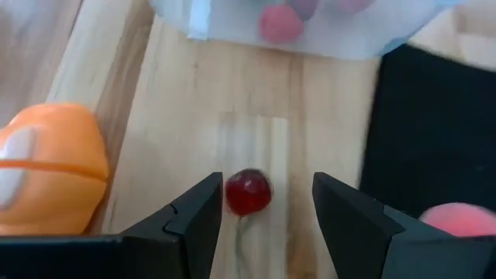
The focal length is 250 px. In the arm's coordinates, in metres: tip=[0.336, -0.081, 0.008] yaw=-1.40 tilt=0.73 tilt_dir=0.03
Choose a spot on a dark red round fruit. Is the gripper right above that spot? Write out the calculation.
Dark red round fruit: at (249, 191)
Where the gripper would land: (270, 188)
Error right in the image ≈ -0.009 m
Error up in the image ≈ -0.001 m
Image right, in the arm's axes = (cos(yaw), sin(yaw)) = (cos(-1.40), sin(-1.40)) = (0.170, -0.985)
Image up, in the arm's axes = (-sin(yaw), cos(yaw)) = (0.985, 0.170)
Move = error right × image right + error up × image up = -0.009 × (0.170, -0.985) + (-0.001) × (0.985, 0.170) = (-0.003, 0.009) m
Target = tip + move = (0.336, -0.081) + (-0.003, 0.009) = (0.333, -0.072) m
Distance to move = √((-0.003)² + 0.009²) = 0.009 m
Lined up (within 0.02 m)? 0.009 < 0.02, so yes
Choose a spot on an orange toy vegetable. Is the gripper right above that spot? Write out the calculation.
Orange toy vegetable: at (54, 167)
Where the gripper would land: (270, 188)
Error right in the image ≈ -0.086 m
Error up in the image ≈ 0.003 m
Image right, in the arm's axes = (cos(yaw), sin(yaw)) = (cos(-1.40), sin(-1.40)) = (0.170, -0.985)
Image up, in the arm's axes = (-sin(yaw), cos(yaw)) = (0.985, 0.170)
Move = error right × image right + error up × image up = -0.086 × (0.170, -0.985) + 0.003 × (0.985, 0.170) = (-0.012, 0.085) m
Target = tip + move = (0.336, -0.081) + (-0.012, 0.085) = (0.324, 0.004) m
Distance to move = √((-0.012)² + 0.085²) = 0.086 m
Lined up (within 0.02 m)? 0.086 ≥ 0.02, so no
